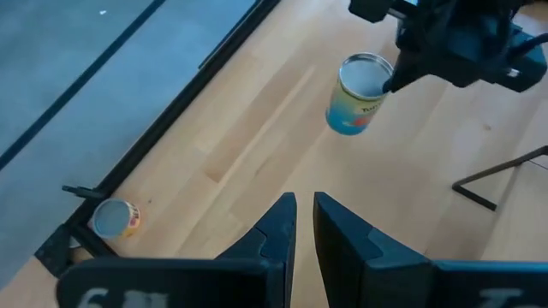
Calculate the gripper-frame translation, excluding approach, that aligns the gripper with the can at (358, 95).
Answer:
3.3 in to the right and 0.5 in up.
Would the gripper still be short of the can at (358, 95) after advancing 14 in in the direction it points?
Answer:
no
